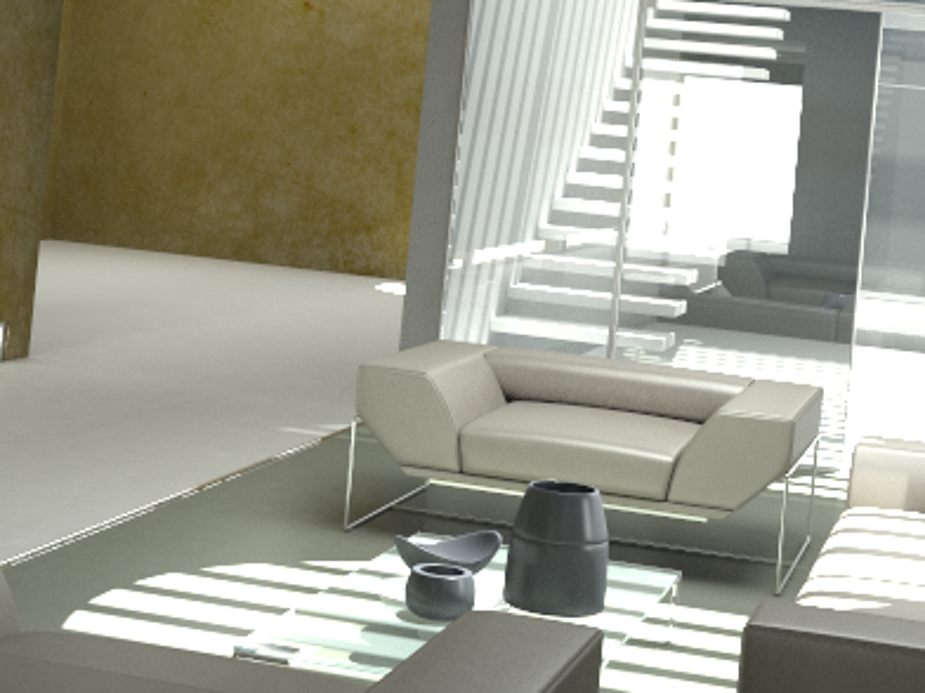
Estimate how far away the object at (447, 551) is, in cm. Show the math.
Edge pixels: (396, 552), (501, 544)
Real span ≈ 28.1 cm
Span in pixels = √((501 − 396)² + (552 − 544)²) = 105 px
Focal length ≈ 2090 px
Depth = focal length × real span ÷ span in pixels = 2090 × 28.1 ÷ 105 = 559.3 cm
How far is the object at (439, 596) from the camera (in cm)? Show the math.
Edge pixels: (404, 592), (475, 592)
Real span ≈ 17.7 cm
Span in pixels = 475 − 404 = 71 px
Depth = focal length × real span ÷ span in pixels = 2090 × 17.7 ÷ 71 = 521.0 cm
